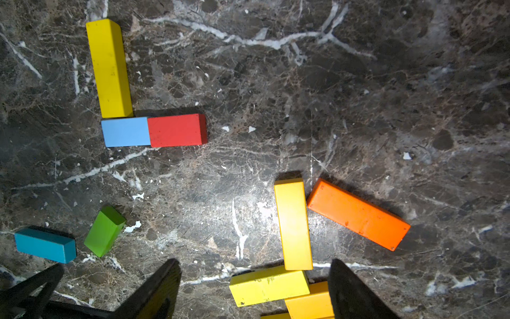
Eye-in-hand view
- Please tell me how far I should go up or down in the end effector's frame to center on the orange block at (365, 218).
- 3.0cm down.
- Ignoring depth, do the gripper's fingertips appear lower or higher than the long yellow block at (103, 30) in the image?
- Lower.
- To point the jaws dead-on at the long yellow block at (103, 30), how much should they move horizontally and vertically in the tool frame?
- 15.2cm to the left, 11.9cm up.
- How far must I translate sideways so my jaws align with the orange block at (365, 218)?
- 10.5cm to the right.
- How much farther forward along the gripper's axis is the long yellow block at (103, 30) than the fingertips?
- ~15.3cm.
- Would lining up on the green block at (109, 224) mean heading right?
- No.
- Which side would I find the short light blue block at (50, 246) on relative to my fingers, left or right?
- Left.
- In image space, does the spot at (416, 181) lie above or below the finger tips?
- Above.
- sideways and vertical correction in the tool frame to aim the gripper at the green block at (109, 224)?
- 18.1cm to the left, 7.6cm down.
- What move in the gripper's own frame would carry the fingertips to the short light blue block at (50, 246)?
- 28.5cm to the left, 12.1cm down, 11.0cm forward.
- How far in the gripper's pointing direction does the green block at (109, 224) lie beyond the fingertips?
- ~10.4cm.
